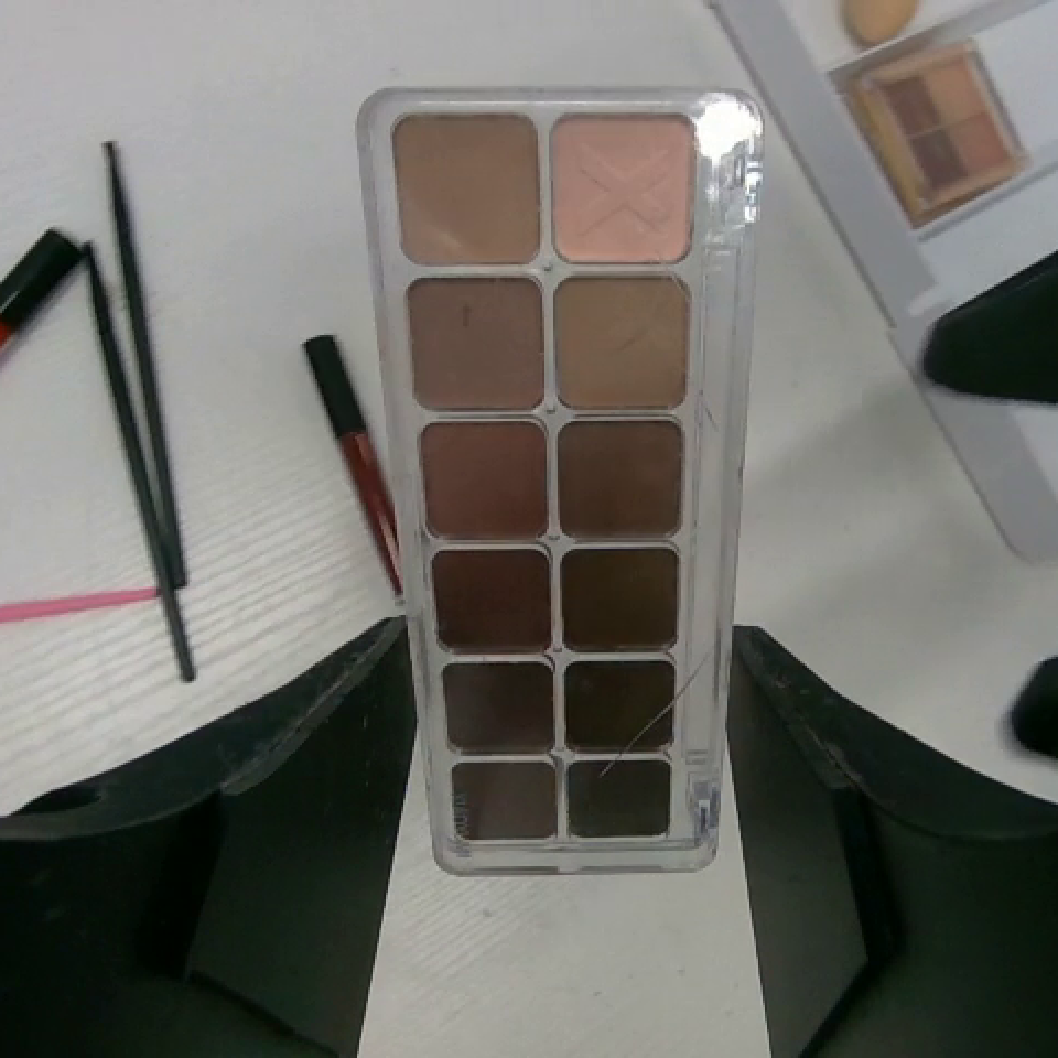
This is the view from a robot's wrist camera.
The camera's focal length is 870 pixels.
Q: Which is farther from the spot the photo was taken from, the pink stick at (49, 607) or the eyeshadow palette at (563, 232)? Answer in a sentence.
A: I'd go with the pink stick.
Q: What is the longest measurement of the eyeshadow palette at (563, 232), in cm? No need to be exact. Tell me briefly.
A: 12 cm, roughly.
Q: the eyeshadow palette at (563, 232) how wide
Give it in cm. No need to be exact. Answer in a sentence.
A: That'd be about 5 cm.
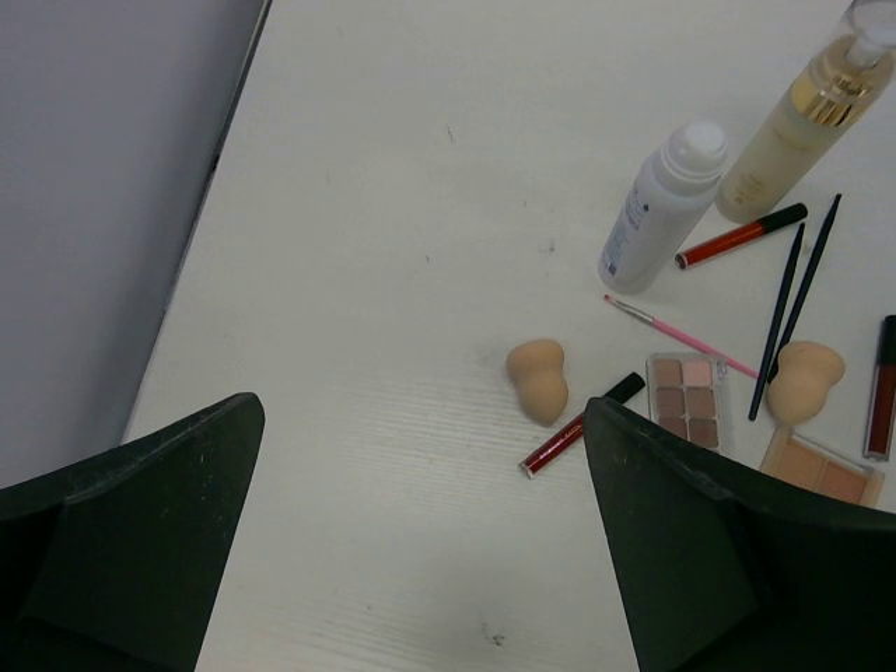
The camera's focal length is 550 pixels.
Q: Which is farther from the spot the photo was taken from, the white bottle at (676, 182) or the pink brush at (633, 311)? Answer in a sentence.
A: I'd go with the pink brush.
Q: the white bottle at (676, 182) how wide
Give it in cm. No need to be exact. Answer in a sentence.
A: That'd be about 4 cm.
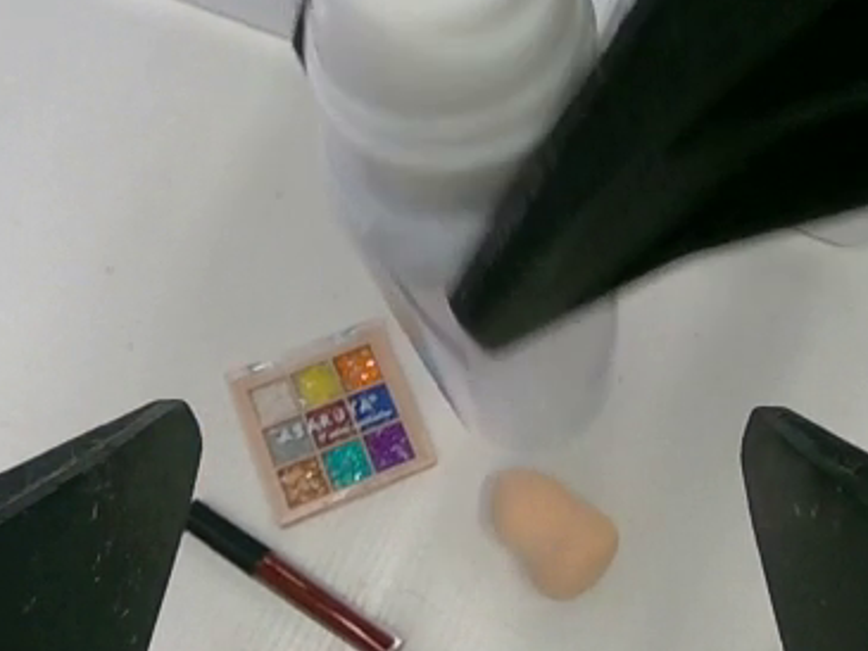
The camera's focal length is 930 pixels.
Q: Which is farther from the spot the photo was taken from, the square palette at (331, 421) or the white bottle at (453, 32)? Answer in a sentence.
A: I'd go with the square palette.
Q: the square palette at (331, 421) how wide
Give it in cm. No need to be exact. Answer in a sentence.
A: That'd be about 7 cm.
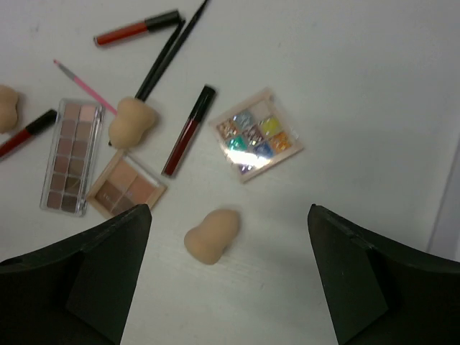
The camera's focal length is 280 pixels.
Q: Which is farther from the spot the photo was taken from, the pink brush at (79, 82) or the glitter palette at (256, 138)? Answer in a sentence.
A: I'd go with the pink brush.
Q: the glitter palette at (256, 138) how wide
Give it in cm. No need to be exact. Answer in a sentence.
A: That'd be about 7 cm.
